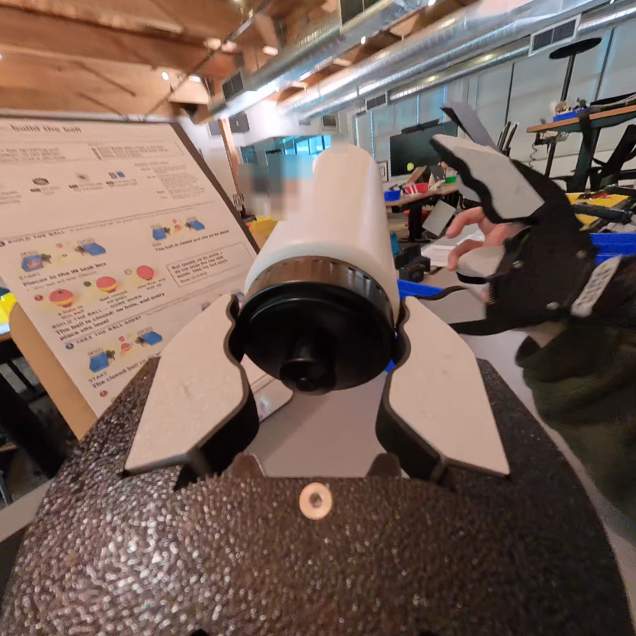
Q: Which is further into the scene, the surface at (x=306, y=400) or the surface at (x=214, y=59)?
A: The surface at (x=214, y=59)
Q: Which is further into the scene, the surface at (x=284, y=246) or the surface at (x=171, y=354)?
A: The surface at (x=284, y=246)
Q: Which is further into the scene, the surface at (x=0, y=260) or the surface at (x=483, y=258)?
A: The surface at (x=0, y=260)
Q: The surface at (x=281, y=64) is less than 300 cm from camera, true? Answer yes or no.
A: No
